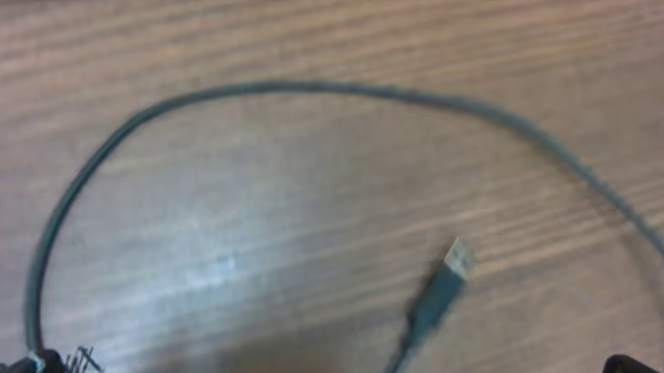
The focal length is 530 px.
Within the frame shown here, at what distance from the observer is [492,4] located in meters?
0.258

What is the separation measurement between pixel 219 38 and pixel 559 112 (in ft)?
0.528

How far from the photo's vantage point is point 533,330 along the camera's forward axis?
218 millimetres

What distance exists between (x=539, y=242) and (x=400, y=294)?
0.068 metres

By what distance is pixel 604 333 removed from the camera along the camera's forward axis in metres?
0.222

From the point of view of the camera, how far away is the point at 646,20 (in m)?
0.270

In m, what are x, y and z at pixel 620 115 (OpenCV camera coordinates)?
(0.140, -0.034, 0.252)

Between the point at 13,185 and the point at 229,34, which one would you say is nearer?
the point at 13,185

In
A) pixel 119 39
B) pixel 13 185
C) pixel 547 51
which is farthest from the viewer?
pixel 547 51

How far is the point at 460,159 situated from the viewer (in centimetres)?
23.4

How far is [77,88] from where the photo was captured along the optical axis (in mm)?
219

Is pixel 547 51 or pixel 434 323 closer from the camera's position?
pixel 434 323

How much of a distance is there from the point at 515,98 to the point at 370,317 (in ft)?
0.403

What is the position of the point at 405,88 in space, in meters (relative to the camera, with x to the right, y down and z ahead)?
(0.033, -0.045, 0.239)

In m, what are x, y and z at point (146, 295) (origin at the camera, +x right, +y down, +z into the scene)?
(-0.070, 0.042, 0.202)

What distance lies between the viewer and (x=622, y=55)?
0.262 meters

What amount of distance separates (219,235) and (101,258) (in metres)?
0.045

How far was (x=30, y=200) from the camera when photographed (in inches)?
8.06

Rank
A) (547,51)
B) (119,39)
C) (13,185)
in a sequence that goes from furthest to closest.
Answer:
1. (547,51)
2. (119,39)
3. (13,185)

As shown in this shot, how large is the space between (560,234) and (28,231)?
21.9 centimetres

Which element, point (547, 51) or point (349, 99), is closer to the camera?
point (349, 99)

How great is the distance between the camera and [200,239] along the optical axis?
0.689 ft

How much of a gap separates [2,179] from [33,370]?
0.151m
